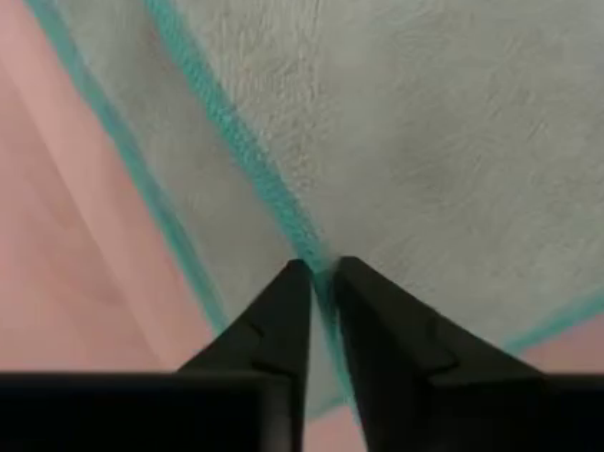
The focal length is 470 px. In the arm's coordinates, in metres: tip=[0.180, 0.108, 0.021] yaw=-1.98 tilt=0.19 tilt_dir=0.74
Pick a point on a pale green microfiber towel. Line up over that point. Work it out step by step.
Pale green microfiber towel: pixel (432, 103)
Where the gripper would land: (331, 224)
Offset right in the image ≈ 0.028 m
Offset up in the image ≈ 0.037 m
Image right, in the arm's axes = (cos(yaw), sin(yaw)) = (cos(-1.98), sin(-1.98)) = (-0.398, -0.917)
Image up, in the arm's axes = (-sin(yaw), cos(yaw)) = (0.917, -0.398)
Move = offset right × image right + offset up × image up = 0.028 × (-0.398, -0.917) + 0.037 × (0.917, -0.398) = (0.023, -0.040) m
Target = tip + move = (0.180, 0.108) + (0.023, -0.040) = (0.203, 0.068) m
Distance to move = √(0.023² + (-0.040)²) = 0.046 m
Lined up to begin with (within 0.02 m)? 0.046 ≥ 0.02, so no
